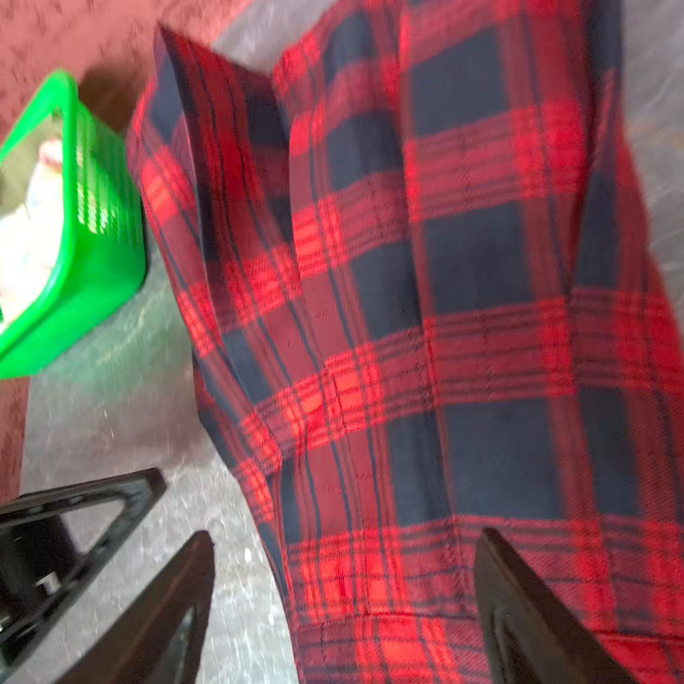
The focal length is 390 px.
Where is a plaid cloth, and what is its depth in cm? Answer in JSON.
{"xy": [393, 200], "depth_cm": 19.7}
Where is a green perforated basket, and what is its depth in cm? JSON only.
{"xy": [96, 279], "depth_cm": 38.6}
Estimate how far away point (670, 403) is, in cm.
14.7
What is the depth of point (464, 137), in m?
0.178
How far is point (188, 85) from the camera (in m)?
0.240
